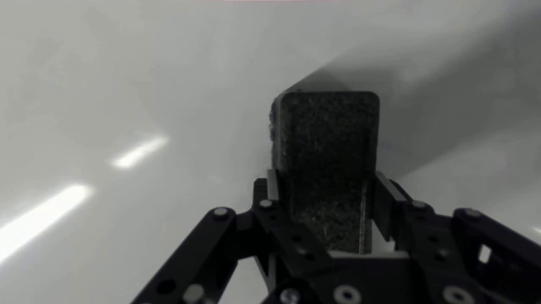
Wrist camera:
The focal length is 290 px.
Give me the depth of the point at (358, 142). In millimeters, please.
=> ~148 millimeters
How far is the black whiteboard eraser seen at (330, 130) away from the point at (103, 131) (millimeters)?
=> ~144 millimeters
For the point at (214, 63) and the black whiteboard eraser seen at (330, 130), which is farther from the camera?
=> The point at (214, 63)
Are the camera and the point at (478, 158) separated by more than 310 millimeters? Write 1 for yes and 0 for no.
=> 0
